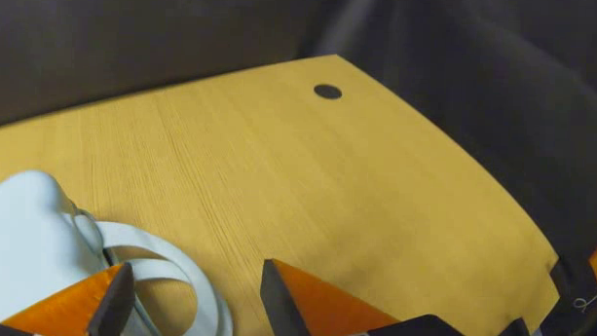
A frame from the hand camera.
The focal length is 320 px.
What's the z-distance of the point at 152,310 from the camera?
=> 24.7 cm
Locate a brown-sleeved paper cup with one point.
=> Not found
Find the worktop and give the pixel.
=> 255,172
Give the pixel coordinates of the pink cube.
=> No pink cube in view
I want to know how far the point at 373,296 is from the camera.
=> 30.4 cm
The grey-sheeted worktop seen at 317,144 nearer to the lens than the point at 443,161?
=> Grey-sheeted worktop not found
